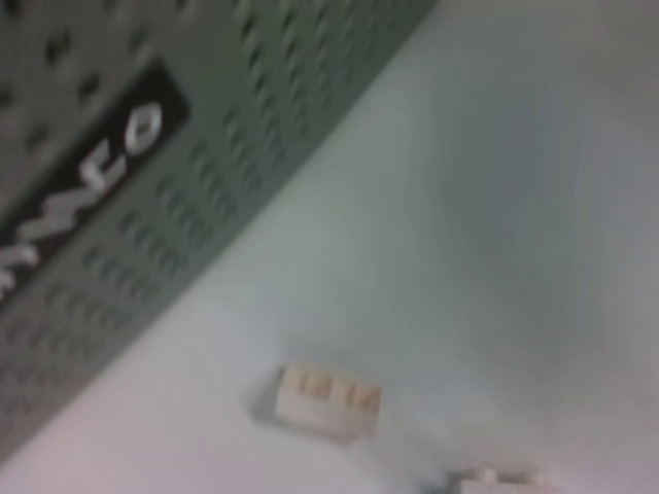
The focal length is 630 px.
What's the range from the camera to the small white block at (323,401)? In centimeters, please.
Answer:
19.2 cm
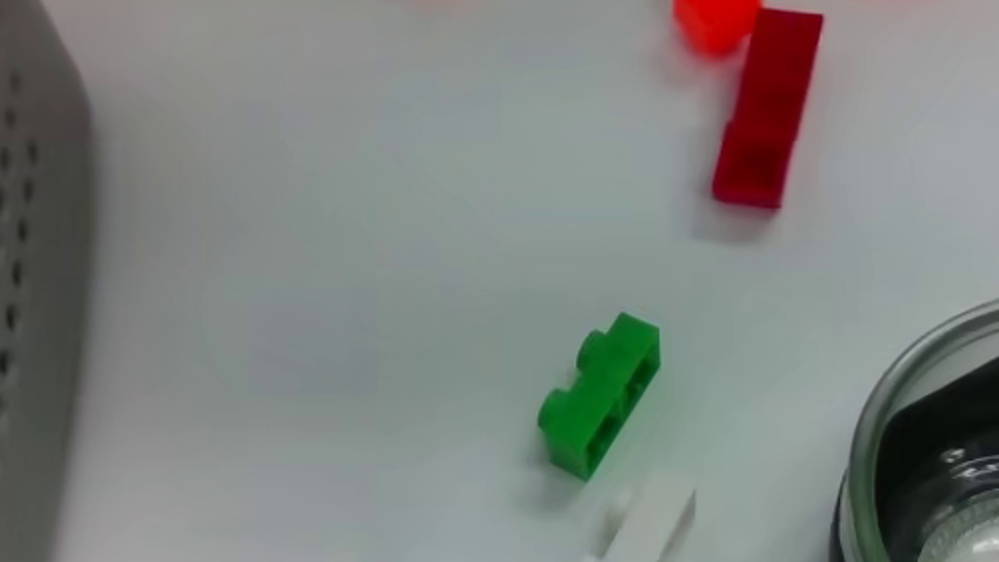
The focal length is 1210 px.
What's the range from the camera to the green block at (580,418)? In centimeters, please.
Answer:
24.0 cm
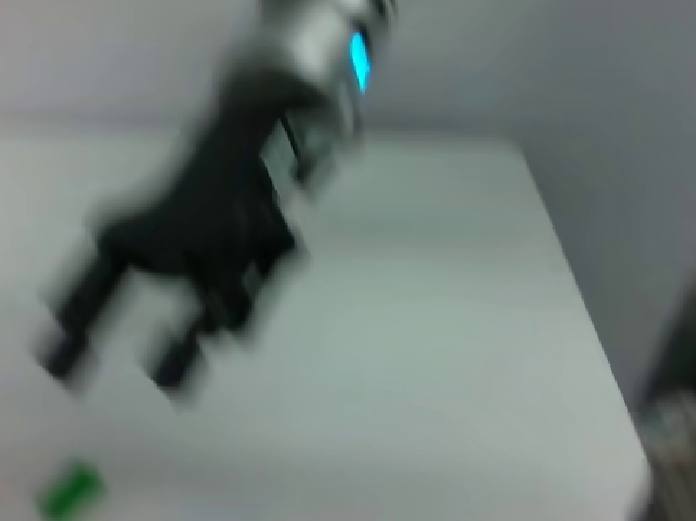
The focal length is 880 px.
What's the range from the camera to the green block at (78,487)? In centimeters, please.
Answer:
47.0 cm
